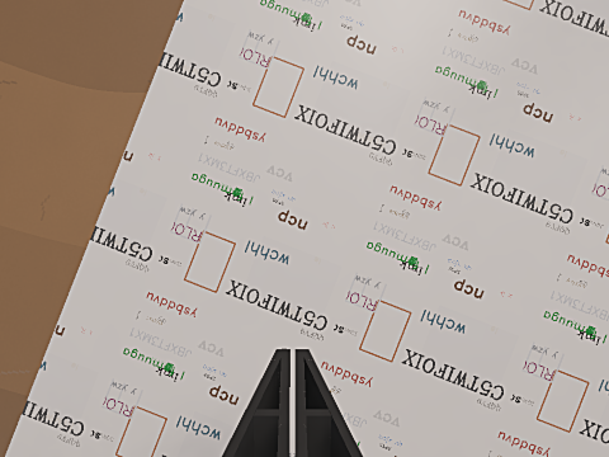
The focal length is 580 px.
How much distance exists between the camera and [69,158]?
0.180m

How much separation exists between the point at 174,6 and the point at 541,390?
163mm

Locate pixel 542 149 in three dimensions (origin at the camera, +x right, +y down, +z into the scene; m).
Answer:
(0.073, -0.024, 0.180)

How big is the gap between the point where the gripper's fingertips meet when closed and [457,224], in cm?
8.4

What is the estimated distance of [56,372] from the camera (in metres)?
0.179

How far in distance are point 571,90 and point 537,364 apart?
8.4 cm

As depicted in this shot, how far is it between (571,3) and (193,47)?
0.383 feet

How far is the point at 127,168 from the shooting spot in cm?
18.0

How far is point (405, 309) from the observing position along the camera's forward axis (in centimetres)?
18.0

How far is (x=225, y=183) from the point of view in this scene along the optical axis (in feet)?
0.590

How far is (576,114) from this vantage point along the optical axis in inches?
7.11

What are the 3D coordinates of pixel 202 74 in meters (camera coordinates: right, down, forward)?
(-0.032, -0.048, 0.180)

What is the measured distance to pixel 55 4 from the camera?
0.180 metres

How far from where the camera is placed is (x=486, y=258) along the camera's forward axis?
18.0 centimetres

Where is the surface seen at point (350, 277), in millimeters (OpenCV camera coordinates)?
(14, 15, 180)

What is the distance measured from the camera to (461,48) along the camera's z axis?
0.180 meters

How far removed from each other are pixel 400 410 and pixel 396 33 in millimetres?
116

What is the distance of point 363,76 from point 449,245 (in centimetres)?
5.8

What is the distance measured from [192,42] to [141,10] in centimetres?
1.9
